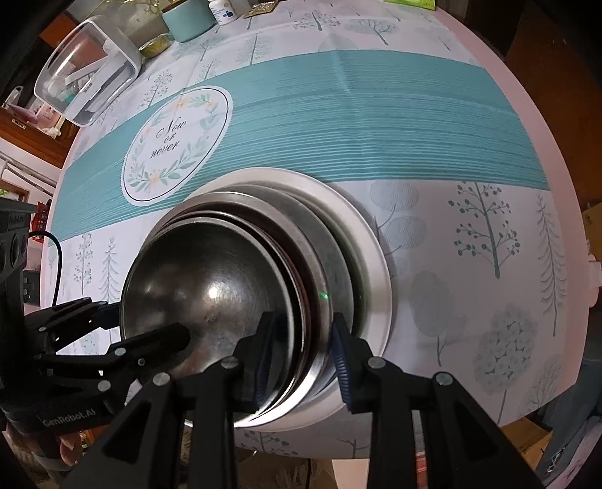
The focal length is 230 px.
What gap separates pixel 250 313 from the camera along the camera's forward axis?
0.122 m

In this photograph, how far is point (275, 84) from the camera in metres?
0.227

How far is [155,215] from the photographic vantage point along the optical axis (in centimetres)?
22.8

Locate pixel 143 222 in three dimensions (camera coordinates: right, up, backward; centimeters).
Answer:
(-19.3, 4.5, -23.0)

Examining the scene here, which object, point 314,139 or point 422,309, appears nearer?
point 422,309

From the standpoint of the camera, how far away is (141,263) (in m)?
0.117

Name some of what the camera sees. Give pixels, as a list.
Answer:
- teal cup [189, 18]
- clear box [87, 75]

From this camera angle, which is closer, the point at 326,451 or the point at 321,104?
the point at 326,451

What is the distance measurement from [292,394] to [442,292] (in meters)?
0.140

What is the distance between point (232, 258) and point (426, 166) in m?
0.186

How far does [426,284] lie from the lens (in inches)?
6.54

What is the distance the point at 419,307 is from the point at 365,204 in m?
0.097

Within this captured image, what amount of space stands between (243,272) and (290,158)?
0.135 meters

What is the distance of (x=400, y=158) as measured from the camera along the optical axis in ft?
0.607

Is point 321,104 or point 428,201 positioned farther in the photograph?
point 321,104

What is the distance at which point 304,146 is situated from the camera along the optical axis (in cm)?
20.4

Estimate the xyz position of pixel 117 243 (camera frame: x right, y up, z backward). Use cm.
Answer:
(-25.1, 2.2, -23.7)

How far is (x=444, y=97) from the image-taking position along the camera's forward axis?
18.5 cm
